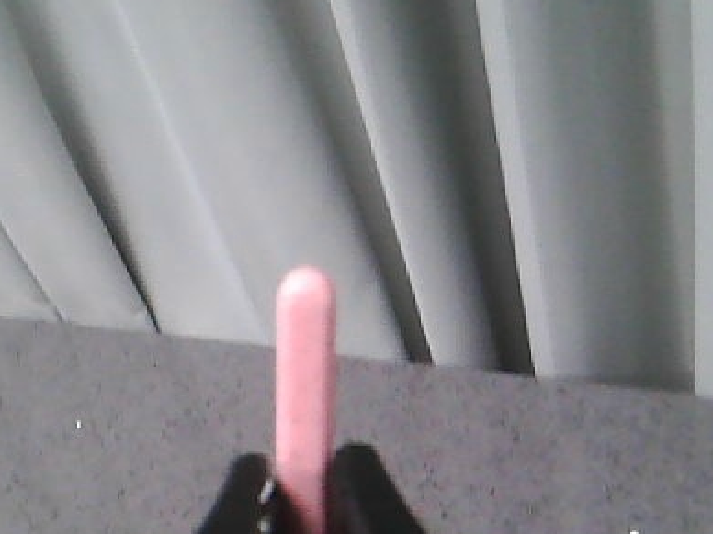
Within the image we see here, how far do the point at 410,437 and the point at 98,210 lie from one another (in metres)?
0.281

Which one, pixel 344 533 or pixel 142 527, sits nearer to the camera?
pixel 344 533

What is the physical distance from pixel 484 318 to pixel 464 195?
80mm

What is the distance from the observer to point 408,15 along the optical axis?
0.448m

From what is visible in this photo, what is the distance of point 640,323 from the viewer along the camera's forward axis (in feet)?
1.670

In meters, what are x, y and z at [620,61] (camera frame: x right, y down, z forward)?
(0.123, -0.096, 0.435)

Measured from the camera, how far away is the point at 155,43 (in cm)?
48.2

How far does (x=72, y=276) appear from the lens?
0.641 meters

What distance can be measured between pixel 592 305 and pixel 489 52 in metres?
0.152

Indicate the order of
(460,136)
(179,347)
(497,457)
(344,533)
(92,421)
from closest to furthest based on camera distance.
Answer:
(344,533), (497,457), (460,136), (92,421), (179,347)

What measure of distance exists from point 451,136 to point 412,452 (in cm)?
16.8

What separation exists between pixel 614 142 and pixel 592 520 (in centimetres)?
18.1

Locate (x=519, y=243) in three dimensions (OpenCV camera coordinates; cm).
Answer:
(8.7, -1.3, 49.2)

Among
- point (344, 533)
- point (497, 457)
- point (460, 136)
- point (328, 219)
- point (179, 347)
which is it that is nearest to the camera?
point (344, 533)

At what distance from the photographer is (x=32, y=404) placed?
0.596 metres

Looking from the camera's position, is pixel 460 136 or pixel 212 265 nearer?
pixel 460 136

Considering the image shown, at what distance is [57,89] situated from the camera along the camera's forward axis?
0.565 meters

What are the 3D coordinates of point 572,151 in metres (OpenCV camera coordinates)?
(0.106, -0.057, 0.455)

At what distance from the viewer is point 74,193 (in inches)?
23.74

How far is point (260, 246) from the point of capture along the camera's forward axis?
1.791 ft

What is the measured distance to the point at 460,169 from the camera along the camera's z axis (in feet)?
1.636

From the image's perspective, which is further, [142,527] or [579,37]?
[142,527]

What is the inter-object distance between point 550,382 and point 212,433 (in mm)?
194
